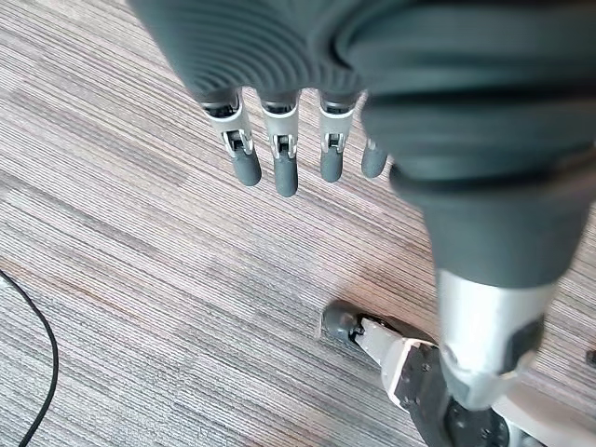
the spot at pixel (x=80, y=155) depth estimate:
440 millimetres
real distance the spot at pixel (x=80, y=155) to the spot at pixel (x=571, y=387):
854 millimetres
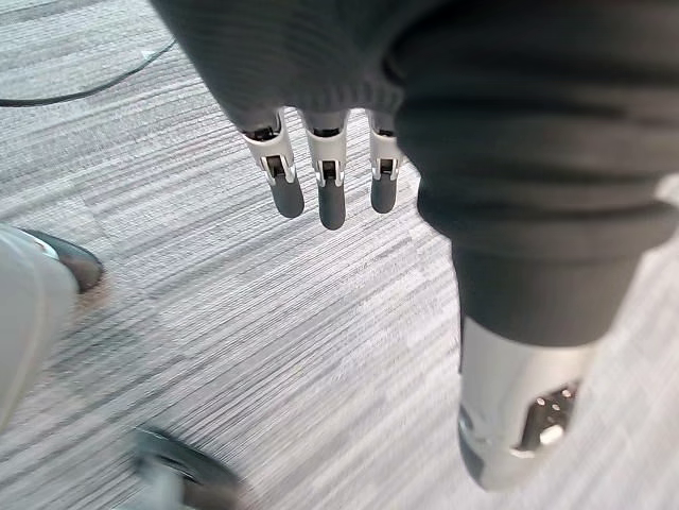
the spot at pixel (x=186, y=158) depth estimate:
491 millimetres
real distance the spot at pixel (x=232, y=475) to the spot at pixel (x=501, y=398):
595 millimetres
